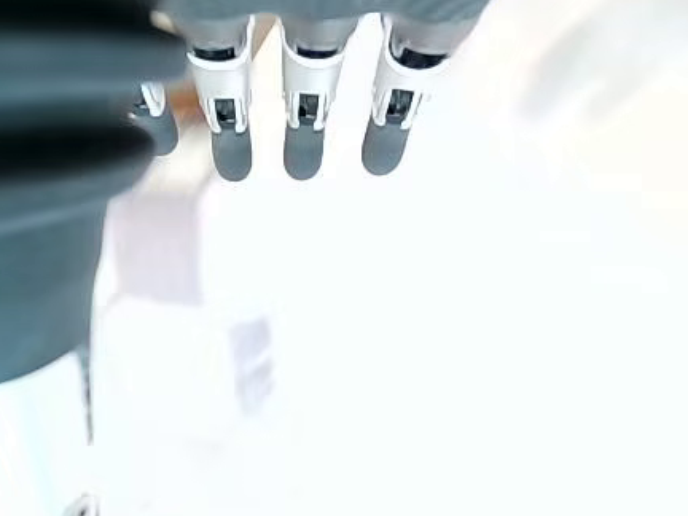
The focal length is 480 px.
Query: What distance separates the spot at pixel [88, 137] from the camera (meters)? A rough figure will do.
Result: Approximately 0.06 m.
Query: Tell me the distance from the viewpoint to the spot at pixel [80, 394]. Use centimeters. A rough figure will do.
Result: Around 10 cm.
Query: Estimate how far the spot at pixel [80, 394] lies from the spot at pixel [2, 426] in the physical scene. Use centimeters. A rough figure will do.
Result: Best guess: 2 cm.
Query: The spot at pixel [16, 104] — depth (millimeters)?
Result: Around 48 mm.
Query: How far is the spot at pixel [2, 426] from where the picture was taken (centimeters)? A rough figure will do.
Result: Roughly 9 cm.
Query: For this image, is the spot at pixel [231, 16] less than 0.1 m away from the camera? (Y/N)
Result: Y
